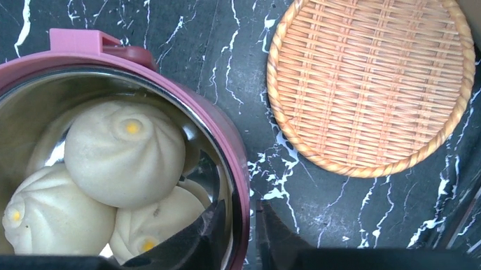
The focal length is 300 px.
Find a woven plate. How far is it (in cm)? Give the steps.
Pixel: (370, 69)
Edges: (267, 88), (471, 88)
Size in the image = 471 - 267 = 204 px
Physical size: about 17.7 cm
Depth = focal length * physical size / size in the image = 300 * 17.7 / 204 = 26.0 cm
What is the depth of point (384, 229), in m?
0.307
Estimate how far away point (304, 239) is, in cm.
9.3
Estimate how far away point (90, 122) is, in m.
0.143
